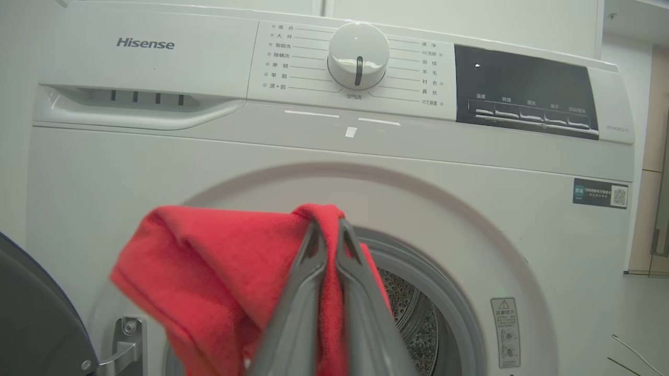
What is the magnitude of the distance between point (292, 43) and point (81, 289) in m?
0.29

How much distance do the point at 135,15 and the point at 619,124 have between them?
480mm

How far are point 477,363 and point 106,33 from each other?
1.578 feet

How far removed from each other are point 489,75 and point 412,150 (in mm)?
108

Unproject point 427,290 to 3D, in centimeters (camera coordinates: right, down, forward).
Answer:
(8.6, 8.3, 23.8)

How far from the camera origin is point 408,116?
0.760ft

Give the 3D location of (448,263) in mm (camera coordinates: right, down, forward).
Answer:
(108, 58, 243)

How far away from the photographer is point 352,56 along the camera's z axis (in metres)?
0.21

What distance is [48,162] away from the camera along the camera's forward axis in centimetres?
21.4

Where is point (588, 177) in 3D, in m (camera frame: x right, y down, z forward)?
(0.244, -0.024, 0.236)

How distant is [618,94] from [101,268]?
0.52 m

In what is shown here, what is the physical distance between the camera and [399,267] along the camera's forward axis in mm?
236

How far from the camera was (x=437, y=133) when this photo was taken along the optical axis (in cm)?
23.2

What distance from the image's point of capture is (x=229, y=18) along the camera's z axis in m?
0.23

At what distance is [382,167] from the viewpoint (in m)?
0.23

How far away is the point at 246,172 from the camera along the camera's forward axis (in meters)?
0.23

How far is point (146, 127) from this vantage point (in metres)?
0.21

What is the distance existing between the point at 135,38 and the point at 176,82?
63 millimetres
